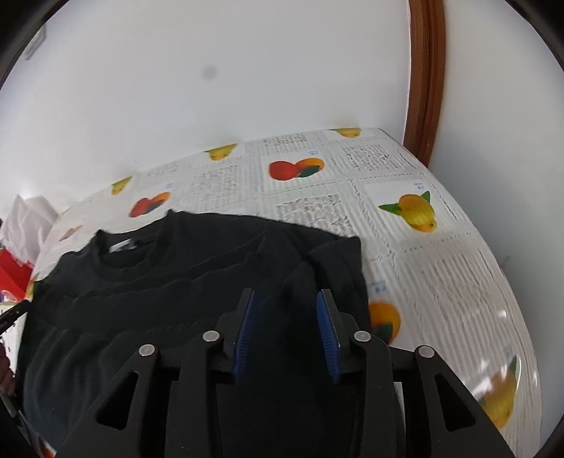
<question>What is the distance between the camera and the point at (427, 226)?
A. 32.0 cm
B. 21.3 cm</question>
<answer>B. 21.3 cm</answer>
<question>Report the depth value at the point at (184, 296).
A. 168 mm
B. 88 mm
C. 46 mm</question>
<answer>A. 168 mm</answer>
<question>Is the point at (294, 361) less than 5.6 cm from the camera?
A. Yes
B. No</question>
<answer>B. No</answer>
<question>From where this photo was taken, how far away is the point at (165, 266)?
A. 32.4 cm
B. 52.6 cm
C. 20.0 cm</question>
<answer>C. 20.0 cm</answer>
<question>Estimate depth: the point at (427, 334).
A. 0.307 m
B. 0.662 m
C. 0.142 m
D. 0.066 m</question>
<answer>C. 0.142 m</answer>
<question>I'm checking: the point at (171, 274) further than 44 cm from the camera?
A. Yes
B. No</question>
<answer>B. No</answer>
